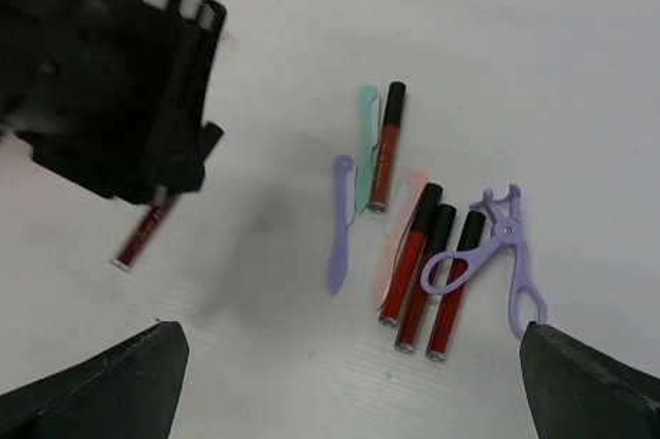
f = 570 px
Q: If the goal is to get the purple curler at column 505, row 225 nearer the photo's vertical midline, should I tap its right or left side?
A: Right.
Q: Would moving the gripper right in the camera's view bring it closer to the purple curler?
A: Yes.
